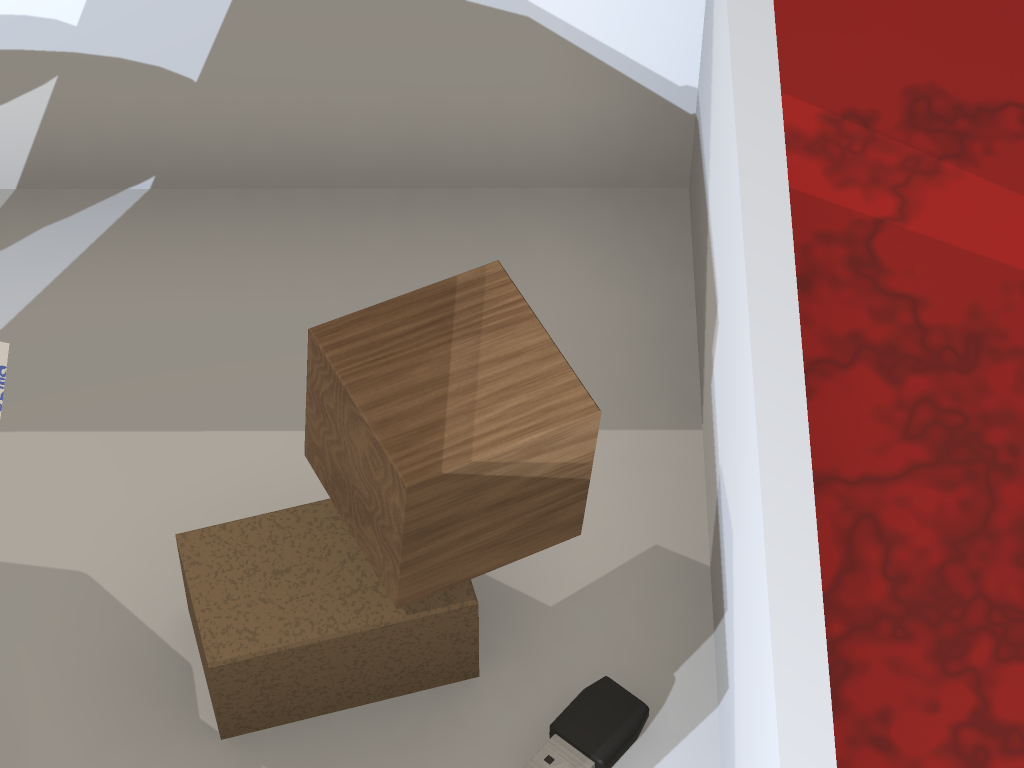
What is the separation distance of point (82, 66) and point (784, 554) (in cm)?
25.6

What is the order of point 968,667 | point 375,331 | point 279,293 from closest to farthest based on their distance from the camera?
point 375,331 < point 968,667 < point 279,293

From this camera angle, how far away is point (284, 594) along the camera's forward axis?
0.629 metres

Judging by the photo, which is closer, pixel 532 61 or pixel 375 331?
pixel 375 331

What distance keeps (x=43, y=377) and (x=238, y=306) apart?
5.3 centimetres

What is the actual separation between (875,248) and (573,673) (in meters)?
0.154

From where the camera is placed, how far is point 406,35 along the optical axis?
0.695 m

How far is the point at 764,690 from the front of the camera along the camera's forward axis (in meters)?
0.542

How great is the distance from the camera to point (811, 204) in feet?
2.444

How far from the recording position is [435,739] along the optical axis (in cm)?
64.8

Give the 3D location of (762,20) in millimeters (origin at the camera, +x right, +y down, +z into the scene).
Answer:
(56, -81, 621)

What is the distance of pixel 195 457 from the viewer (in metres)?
0.693

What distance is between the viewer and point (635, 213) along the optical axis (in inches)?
29.10

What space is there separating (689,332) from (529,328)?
109 millimetres

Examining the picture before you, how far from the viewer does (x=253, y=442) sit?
0.696 meters

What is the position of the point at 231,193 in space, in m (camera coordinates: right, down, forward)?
(-0.075, -0.051, 0.742)

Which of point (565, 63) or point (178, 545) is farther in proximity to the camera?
point (565, 63)
